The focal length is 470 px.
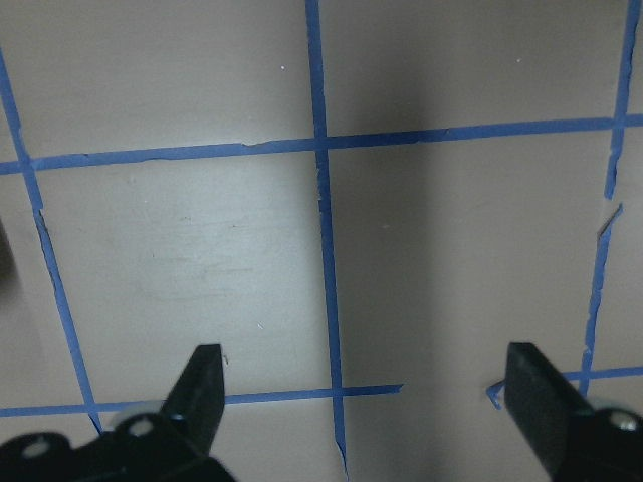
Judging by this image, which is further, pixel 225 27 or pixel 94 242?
pixel 94 242

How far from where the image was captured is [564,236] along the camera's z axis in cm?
40.6

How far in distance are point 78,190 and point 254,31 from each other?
0.634ft

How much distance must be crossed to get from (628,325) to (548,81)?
0.241 metres

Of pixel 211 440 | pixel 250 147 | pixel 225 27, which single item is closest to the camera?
pixel 211 440

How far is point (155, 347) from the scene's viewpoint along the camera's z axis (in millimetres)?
437

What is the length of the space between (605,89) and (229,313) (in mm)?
363

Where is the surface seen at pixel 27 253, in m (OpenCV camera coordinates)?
(-0.261, 0.012, 0.404)

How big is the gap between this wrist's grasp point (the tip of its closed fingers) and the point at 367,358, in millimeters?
296

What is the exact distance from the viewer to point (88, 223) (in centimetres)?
39.7

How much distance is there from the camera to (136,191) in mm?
388

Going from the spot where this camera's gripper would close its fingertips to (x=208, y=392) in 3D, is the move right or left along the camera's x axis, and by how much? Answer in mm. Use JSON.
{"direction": "left", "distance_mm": 44}

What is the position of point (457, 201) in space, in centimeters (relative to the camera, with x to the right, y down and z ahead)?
(10.7, -3.2, 39.5)

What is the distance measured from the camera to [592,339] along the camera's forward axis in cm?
44.0

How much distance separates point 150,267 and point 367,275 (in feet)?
0.624

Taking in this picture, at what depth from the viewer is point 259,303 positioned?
16.70 inches

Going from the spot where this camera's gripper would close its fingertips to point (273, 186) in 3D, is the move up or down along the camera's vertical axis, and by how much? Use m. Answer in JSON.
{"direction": "up", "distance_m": 0.083}

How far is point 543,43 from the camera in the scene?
35.4 cm

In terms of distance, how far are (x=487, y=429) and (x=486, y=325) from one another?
119 millimetres

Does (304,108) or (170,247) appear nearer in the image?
(304,108)

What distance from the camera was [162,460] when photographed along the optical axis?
8.6 centimetres

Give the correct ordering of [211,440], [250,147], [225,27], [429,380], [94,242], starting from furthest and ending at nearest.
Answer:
[429,380]
[94,242]
[250,147]
[225,27]
[211,440]

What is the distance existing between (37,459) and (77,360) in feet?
1.319

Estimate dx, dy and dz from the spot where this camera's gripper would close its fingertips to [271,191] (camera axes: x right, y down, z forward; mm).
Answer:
(-60, -79, 231)

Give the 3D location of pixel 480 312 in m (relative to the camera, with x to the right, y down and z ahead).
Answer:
(0.138, 0.067, 0.430)

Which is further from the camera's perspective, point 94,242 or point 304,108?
point 94,242

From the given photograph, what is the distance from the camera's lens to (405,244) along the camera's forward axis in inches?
16.03
